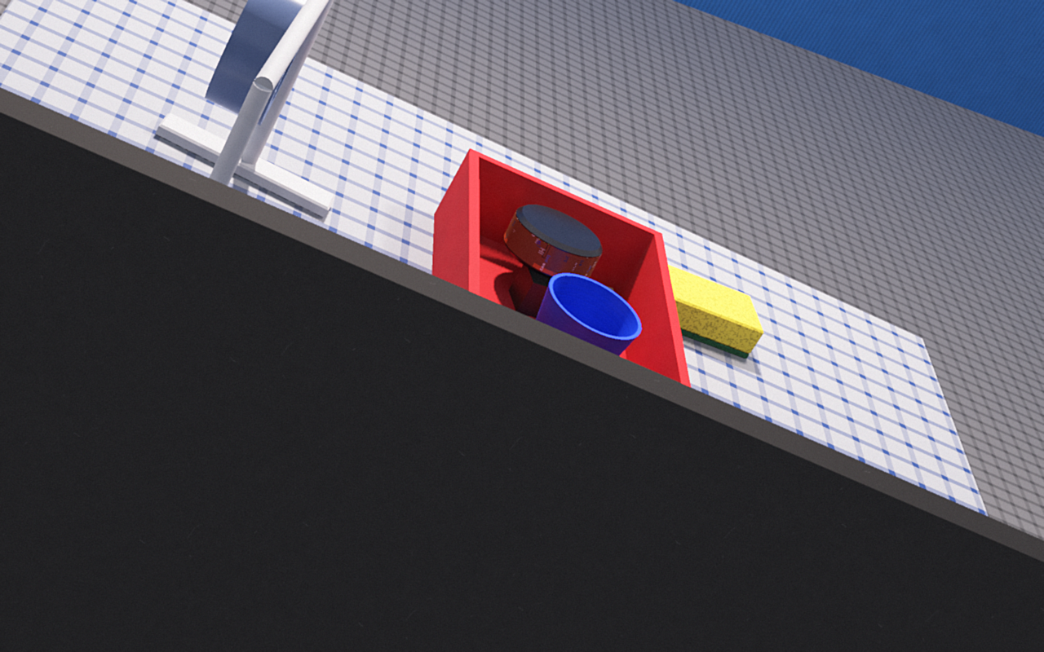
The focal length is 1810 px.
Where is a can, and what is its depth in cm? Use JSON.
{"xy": [551, 242], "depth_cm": 157.3}
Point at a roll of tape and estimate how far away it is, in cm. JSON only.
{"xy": [251, 52], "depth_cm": 137.9}
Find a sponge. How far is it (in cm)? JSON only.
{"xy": [715, 314], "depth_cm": 170.5}
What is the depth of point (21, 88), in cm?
150.2
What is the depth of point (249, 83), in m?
1.389
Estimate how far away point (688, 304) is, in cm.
169.5
